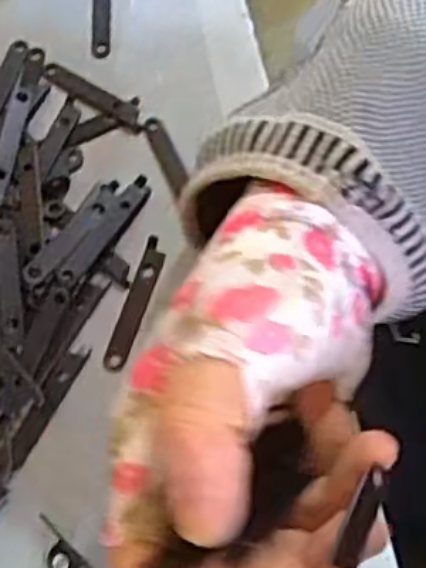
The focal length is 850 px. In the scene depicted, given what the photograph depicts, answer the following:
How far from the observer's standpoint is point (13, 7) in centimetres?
38.3

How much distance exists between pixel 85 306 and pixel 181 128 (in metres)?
0.085

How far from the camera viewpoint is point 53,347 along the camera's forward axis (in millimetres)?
322

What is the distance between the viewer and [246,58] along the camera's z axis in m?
0.362

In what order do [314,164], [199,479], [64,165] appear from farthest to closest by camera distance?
1. [64,165]
2. [314,164]
3. [199,479]

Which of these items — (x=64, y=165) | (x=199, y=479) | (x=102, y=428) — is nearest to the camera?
(x=199, y=479)

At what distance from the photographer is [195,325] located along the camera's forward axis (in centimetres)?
21.6

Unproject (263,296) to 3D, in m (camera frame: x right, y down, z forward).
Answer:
(0.013, 0.003, 0.215)

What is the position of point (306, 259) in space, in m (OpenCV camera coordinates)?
(0.025, -0.007, 0.234)

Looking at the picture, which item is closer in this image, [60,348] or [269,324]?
[269,324]

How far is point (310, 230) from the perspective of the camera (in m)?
0.246

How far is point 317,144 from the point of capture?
10.01 inches

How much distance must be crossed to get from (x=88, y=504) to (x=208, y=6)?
21.7cm

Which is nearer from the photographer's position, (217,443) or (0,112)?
(217,443)

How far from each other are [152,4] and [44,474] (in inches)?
8.24

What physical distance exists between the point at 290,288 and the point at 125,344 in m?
0.119

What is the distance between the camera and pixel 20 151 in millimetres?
352

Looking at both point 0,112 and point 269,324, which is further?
point 0,112

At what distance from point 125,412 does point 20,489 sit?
0.092 m

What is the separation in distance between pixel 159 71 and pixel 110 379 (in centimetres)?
13.5

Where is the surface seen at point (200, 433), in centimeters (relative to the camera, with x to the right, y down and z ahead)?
(-0.3, 3.5, 19.9)

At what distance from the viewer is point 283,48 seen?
892 millimetres

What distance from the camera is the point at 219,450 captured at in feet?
0.656
